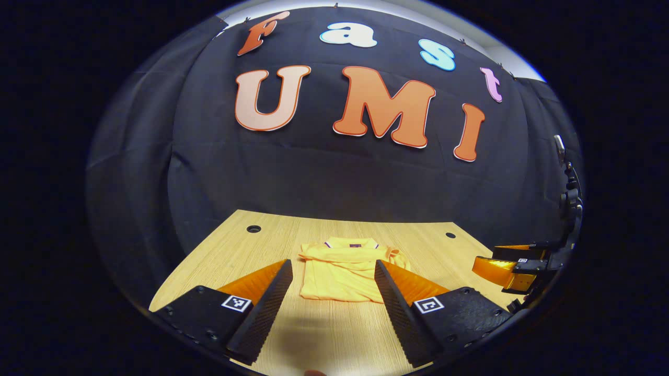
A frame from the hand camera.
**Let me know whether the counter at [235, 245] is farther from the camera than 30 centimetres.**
yes

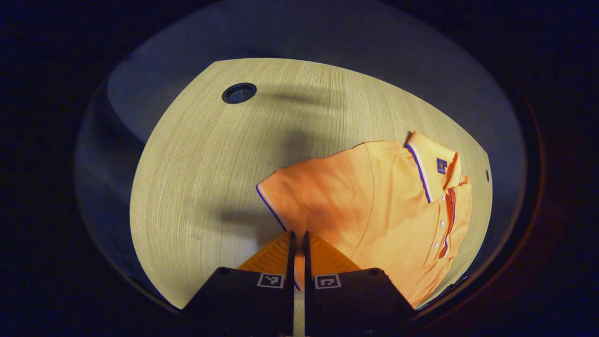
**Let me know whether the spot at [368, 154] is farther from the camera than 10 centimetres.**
yes

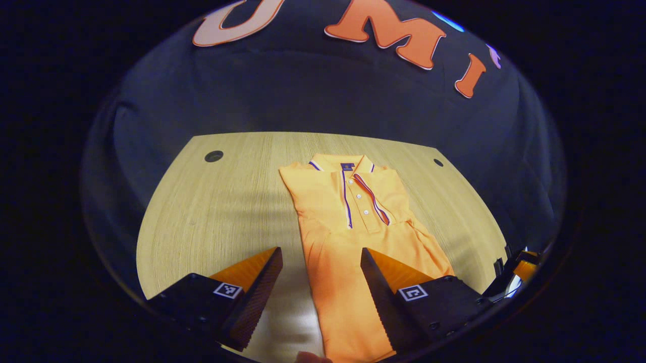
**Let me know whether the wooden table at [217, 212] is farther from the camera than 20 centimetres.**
yes

